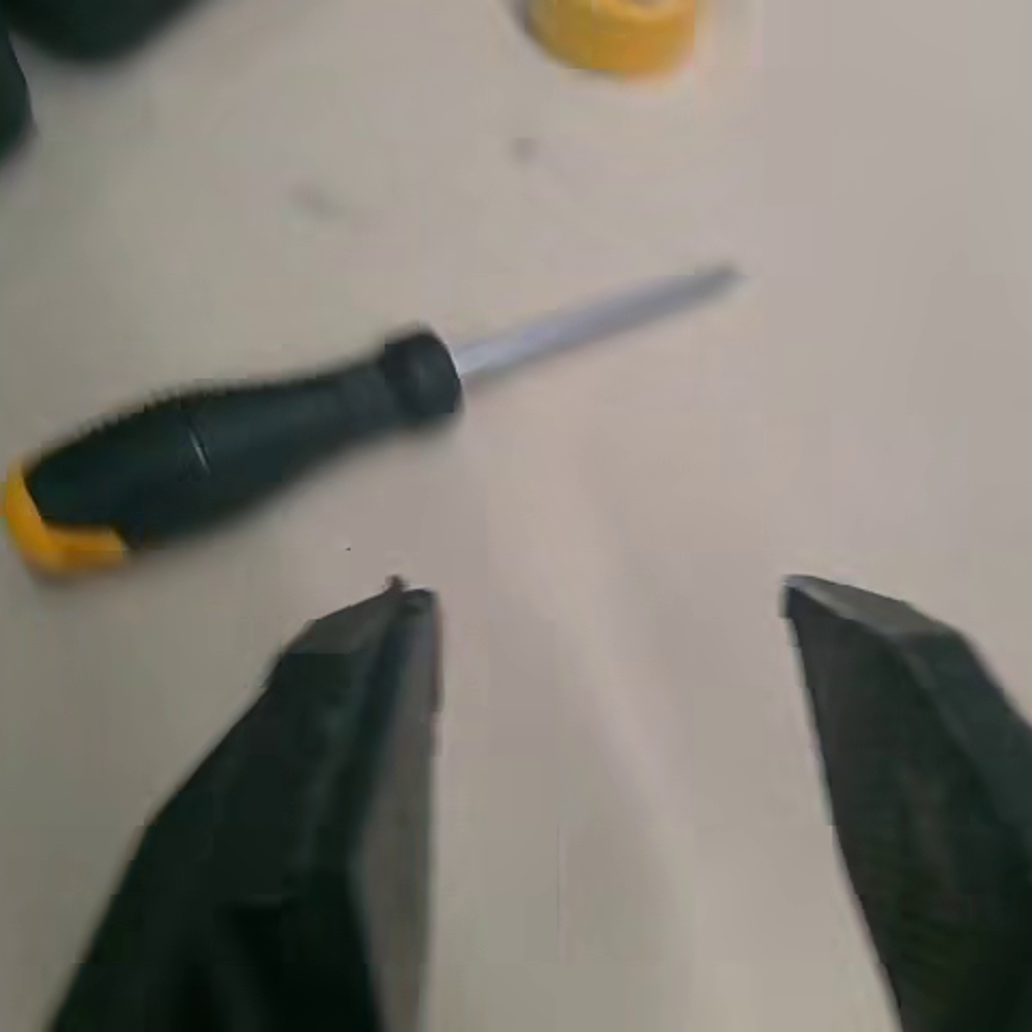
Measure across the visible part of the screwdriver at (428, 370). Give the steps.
Real size ≈ 15.9 cm
Opposite edges: (8, 529), (680, 275)
Size in pixels = sqrt((680 - 8)^2 + (529 - 275)^2) = 718 px
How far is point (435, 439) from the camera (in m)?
0.189
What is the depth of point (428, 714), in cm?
9.2
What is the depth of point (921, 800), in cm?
6.8
